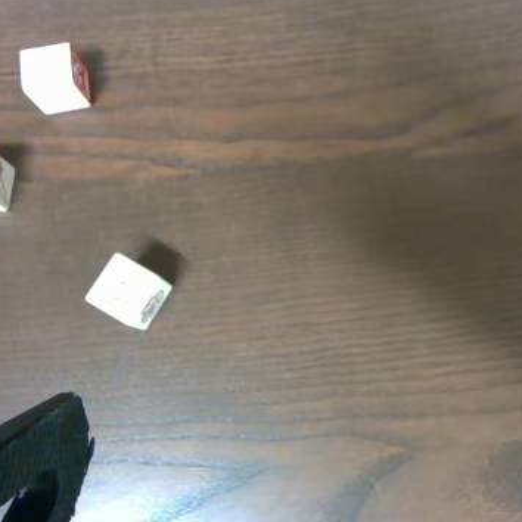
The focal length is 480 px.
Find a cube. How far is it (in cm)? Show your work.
Position in the image: (129, 294)
Endpoints: (113, 317), (144, 268)
Apparent span = sqrt((144 - 113)^2 + (317 - 268)^2) = 58 px
Physical span: about 3.0 cm
Distance = focal length * physical span / apparent span = 480 * 3.0 / 58 = 24.8 cm
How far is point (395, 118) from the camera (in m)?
0.321
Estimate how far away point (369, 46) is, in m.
0.335
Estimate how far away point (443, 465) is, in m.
0.267
